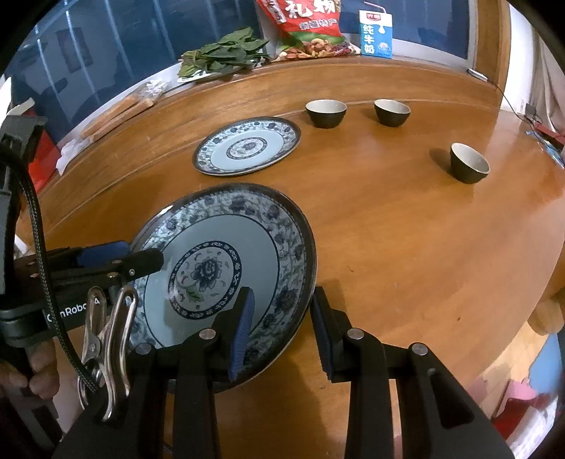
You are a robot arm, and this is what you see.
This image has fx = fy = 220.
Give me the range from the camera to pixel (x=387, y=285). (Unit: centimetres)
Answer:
15.0
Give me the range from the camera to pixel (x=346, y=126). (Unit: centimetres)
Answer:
28.7
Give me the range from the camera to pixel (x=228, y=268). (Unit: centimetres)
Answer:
15.2
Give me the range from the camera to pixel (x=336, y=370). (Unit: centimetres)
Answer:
6.4
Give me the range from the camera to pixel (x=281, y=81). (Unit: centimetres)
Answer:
28.0
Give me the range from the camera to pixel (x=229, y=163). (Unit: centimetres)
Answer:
25.9
